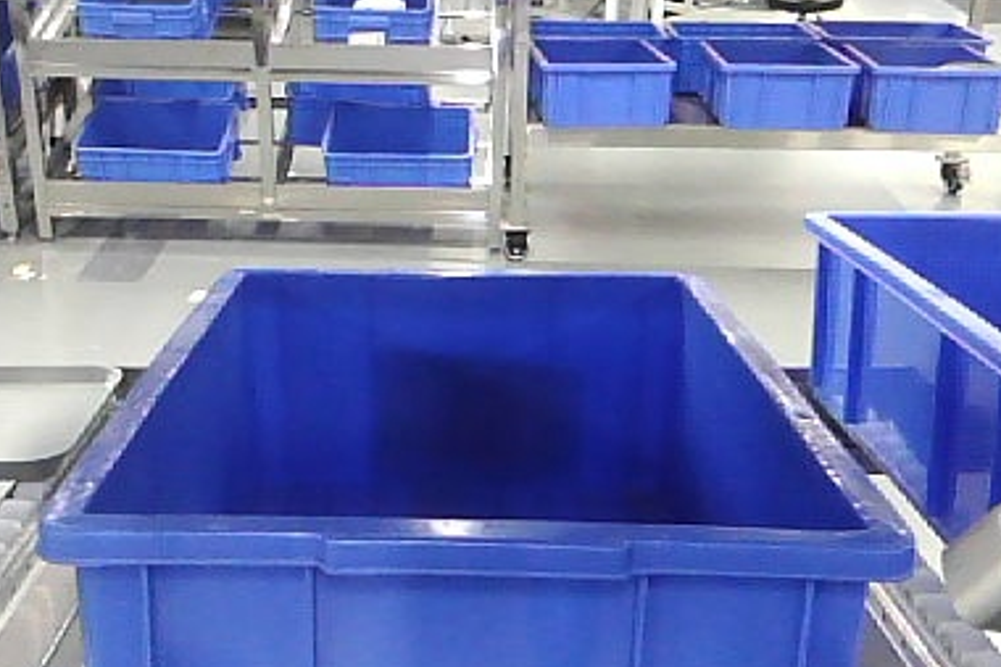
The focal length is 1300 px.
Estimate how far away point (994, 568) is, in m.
0.30
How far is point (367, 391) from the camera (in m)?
0.98
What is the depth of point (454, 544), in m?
0.51
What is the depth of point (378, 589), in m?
0.54
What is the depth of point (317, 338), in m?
0.97
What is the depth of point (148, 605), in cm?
53.5
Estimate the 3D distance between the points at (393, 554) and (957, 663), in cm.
44.4
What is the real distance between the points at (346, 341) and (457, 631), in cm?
45.4
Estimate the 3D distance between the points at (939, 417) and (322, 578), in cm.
54.5
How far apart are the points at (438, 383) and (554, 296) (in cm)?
10.9
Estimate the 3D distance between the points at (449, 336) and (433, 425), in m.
0.07
